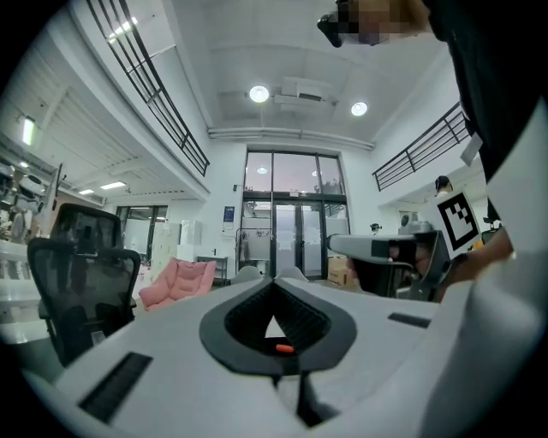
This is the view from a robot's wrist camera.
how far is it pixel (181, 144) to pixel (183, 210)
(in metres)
Around 1.88 m.

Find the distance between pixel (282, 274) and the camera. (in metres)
Around 1.74 m.

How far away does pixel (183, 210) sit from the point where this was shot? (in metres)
Around 3.41 m.

